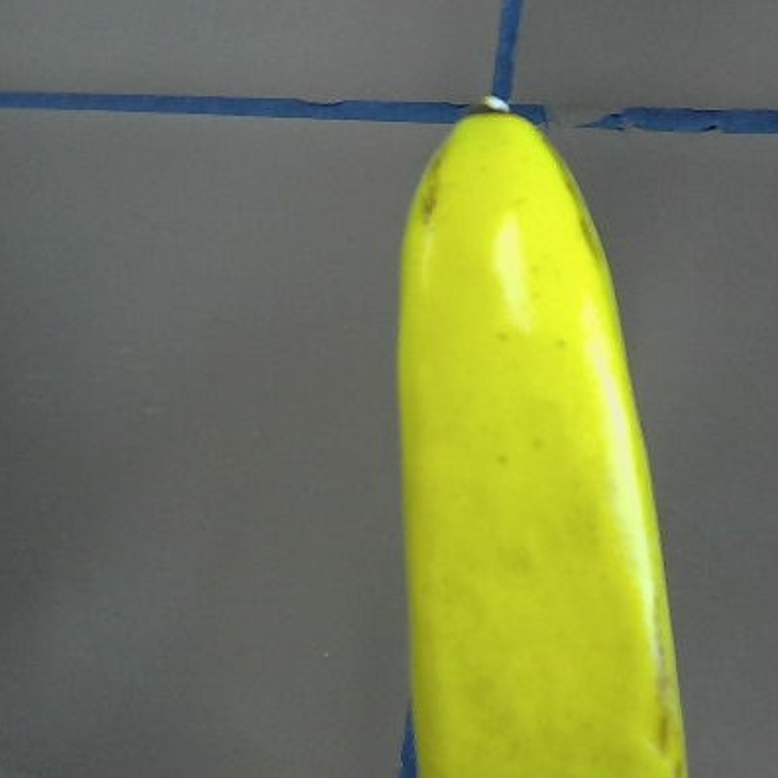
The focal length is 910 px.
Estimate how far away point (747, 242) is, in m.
0.374
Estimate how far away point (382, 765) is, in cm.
43.9
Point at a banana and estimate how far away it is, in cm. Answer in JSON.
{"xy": [545, 682], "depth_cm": 11.8}
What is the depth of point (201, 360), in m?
0.490
